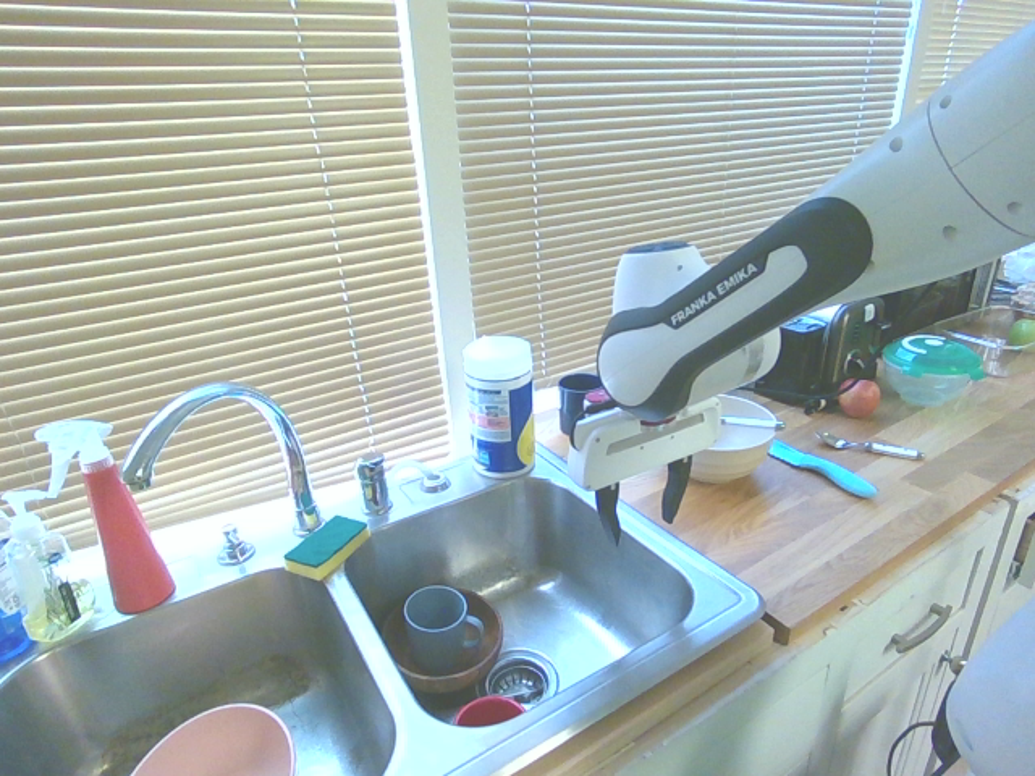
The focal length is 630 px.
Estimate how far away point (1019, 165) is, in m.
0.339
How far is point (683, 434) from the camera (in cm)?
73.2
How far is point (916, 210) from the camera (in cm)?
37.9
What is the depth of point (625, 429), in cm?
68.3
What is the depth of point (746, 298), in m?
0.445
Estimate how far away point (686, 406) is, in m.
0.545
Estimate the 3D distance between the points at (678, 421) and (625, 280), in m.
0.188
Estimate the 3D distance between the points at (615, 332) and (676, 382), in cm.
7.1
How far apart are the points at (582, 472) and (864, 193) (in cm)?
38.3
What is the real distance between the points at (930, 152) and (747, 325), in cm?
14.5
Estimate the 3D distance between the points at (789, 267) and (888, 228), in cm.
5.9
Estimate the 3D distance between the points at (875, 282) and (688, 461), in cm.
39.2
